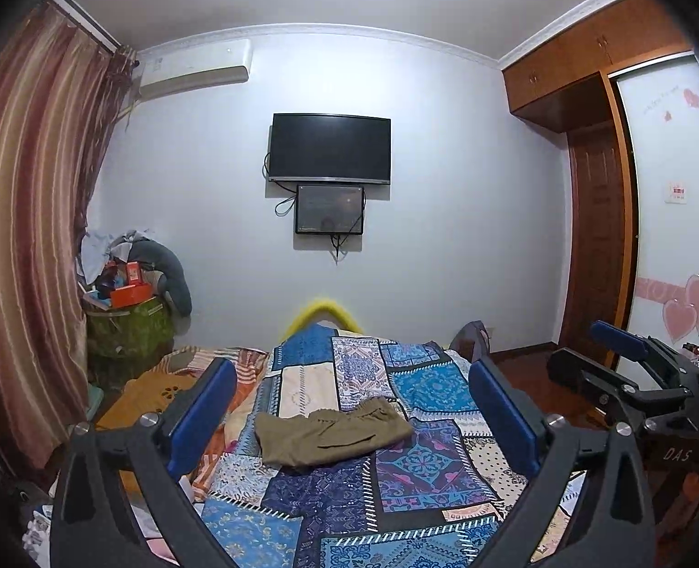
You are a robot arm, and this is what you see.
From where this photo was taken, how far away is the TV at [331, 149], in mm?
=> About 1526 mm from the camera.
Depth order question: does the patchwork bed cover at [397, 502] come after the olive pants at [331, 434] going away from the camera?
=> No.
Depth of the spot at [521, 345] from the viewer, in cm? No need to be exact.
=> Roughly 209 cm from the viewpoint.
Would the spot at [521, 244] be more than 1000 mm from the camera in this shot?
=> Yes.
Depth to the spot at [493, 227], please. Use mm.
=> 1838 mm.
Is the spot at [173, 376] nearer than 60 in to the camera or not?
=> Yes.
